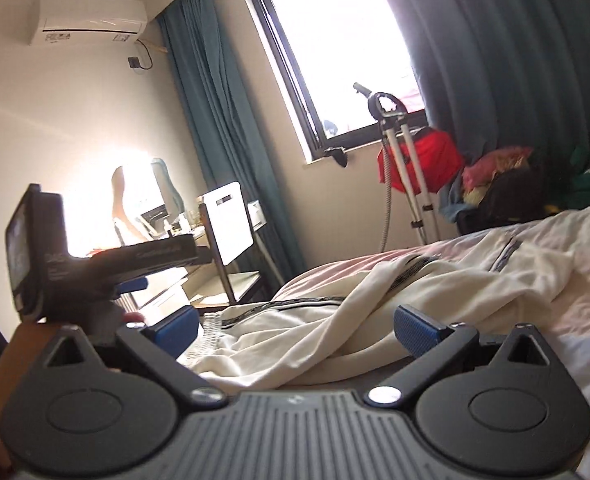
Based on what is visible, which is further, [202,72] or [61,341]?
[202,72]

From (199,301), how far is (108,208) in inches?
28.80

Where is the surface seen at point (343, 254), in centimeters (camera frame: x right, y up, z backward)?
(32.1, -9.6, -200.6)

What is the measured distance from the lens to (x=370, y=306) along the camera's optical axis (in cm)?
45.9

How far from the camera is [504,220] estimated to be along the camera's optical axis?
962mm

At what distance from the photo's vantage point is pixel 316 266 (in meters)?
2.135

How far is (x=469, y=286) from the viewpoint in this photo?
14.77 inches

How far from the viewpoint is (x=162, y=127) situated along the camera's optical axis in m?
1.843

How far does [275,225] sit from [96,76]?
1.572 meters

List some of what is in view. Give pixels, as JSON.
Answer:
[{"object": "bed", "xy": [586, 342]}]

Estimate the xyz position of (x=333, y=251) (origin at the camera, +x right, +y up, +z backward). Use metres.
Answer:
(0.259, -0.075, -2.034)

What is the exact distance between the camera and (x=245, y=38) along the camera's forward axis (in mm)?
1721

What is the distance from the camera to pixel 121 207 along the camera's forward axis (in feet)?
4.732

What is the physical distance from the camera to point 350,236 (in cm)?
193.4

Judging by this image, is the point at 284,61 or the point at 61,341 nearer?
the point at 61,341

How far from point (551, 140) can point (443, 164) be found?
720mm

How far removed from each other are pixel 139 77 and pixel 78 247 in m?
1.220

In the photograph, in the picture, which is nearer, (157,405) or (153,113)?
(157,405)
